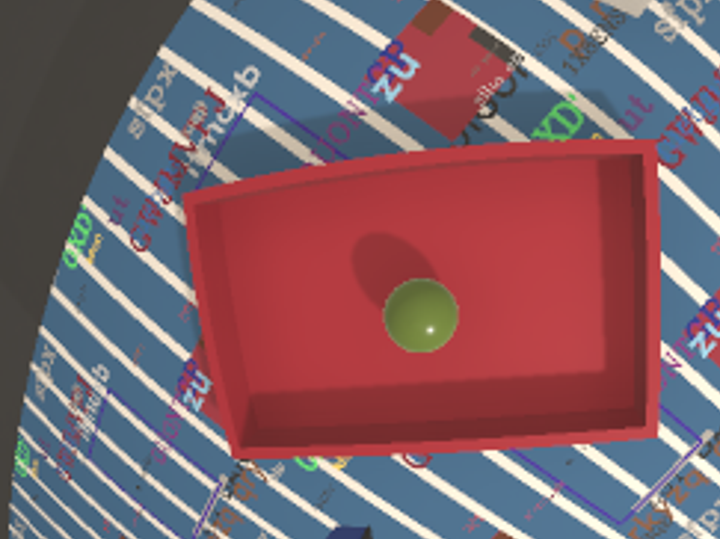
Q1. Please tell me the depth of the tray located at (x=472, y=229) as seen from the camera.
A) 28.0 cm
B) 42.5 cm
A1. A) 28.0 cm

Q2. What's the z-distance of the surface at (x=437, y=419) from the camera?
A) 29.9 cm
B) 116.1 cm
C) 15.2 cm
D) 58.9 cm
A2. A) 29.9 cm

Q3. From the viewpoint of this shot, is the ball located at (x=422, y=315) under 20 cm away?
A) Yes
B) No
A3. B) No

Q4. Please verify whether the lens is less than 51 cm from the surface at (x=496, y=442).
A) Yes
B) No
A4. A) Yes

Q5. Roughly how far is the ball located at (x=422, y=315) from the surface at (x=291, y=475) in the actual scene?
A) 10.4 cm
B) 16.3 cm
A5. B) 16.3 cm

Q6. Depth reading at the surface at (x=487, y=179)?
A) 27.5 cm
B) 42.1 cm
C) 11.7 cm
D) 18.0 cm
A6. A) 27.5 cm

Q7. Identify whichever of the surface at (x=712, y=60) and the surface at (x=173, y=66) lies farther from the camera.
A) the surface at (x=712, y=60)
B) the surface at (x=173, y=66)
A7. B) the surface at (x=173, y=66)

